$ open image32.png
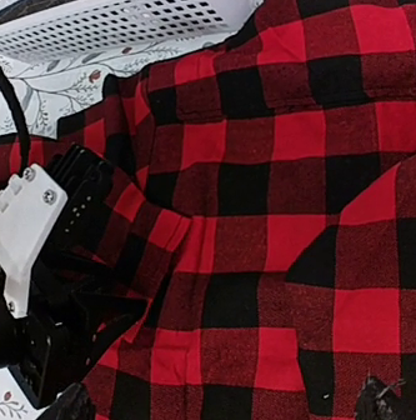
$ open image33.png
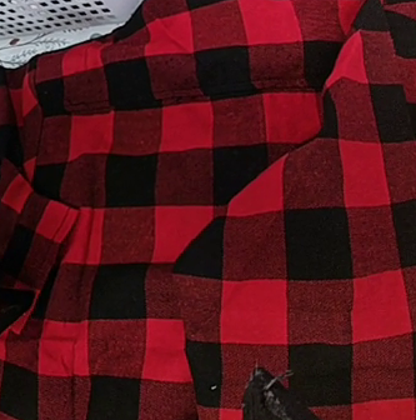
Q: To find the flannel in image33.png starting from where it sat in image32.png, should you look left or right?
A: left
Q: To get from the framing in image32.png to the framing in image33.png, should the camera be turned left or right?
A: right
